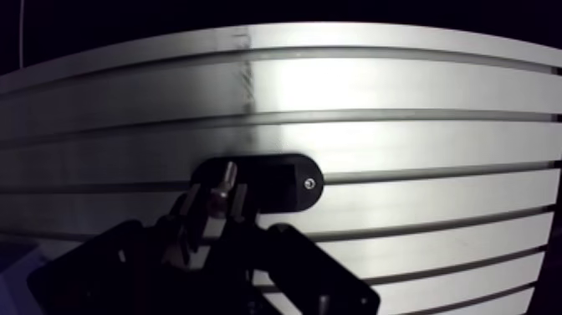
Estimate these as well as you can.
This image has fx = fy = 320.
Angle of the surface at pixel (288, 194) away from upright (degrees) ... 88
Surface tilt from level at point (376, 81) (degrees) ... 0
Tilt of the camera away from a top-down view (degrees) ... 10
